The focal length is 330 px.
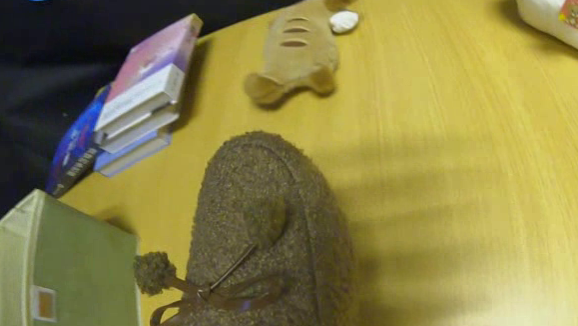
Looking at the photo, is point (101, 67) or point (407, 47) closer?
point (407, 47)

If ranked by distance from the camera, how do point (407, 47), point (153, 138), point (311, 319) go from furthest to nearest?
point (153, 138) > point (407, 47) > point (311, 319)

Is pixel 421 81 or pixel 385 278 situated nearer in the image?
pixel 385 278

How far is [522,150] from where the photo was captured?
0.837 ft

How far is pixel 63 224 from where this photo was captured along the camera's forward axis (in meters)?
0.317

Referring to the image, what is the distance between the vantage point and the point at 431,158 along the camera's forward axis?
29.5cm

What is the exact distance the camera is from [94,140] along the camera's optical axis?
52.1 centimetres

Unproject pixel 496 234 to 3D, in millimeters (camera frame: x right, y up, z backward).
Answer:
(174, -65, -230)

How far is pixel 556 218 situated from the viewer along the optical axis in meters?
0.210

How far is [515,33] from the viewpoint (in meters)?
0.329

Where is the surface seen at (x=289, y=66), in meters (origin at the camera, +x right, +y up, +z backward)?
(-0.002, 0.136, -0.389)

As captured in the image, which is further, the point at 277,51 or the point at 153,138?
the point at 153,138

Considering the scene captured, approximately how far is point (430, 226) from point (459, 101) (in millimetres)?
162

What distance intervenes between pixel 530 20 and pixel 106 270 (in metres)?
0.642

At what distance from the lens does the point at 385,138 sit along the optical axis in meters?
0.330

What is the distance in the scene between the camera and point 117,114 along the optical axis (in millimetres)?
451

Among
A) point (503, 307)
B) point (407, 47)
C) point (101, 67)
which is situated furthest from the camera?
point (101, 67)

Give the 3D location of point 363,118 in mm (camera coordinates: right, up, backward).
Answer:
(82, 58, -357)

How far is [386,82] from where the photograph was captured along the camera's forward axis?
371mm

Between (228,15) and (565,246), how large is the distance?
77.0 cm

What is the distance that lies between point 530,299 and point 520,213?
3.42 inches

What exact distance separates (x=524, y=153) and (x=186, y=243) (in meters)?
0.400

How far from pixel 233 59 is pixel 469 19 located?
1.301ft
